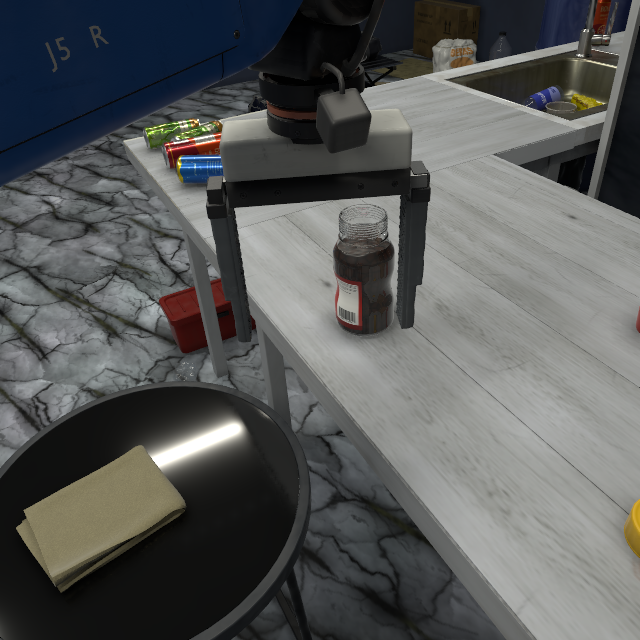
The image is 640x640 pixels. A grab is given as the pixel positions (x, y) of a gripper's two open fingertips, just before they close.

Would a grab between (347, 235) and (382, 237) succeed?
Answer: No

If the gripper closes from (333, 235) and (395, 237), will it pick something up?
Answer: Yes

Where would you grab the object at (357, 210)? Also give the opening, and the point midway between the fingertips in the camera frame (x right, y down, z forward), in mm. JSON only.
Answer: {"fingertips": [[330, 240], [397, 238]], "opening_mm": 83, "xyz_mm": [55, -100, 733]}

